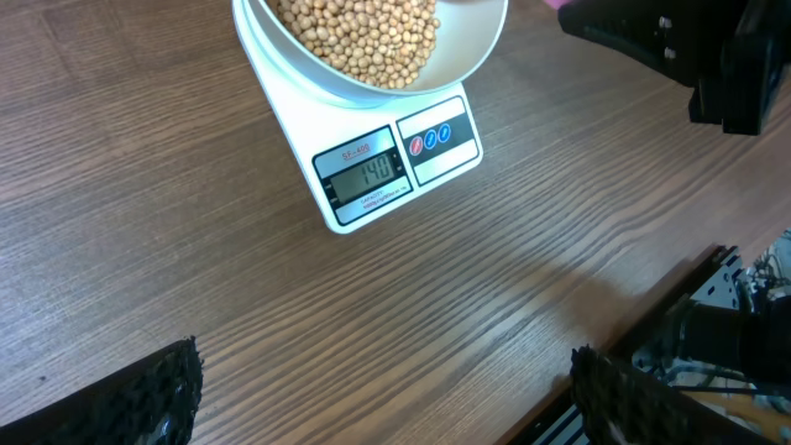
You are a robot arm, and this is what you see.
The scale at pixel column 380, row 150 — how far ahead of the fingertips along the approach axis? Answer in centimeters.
Estimated 22.4 centimeters.

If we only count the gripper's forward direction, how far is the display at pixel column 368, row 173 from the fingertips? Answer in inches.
I'd say 8.4 inches.

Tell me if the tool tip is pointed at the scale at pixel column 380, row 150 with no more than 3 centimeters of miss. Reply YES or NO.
YES.

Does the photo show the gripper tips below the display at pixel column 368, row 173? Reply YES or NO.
YES.

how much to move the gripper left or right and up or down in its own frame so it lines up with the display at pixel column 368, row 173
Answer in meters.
It's 0.020 meters to the left and 0.026 meters down in the gripper's frame.

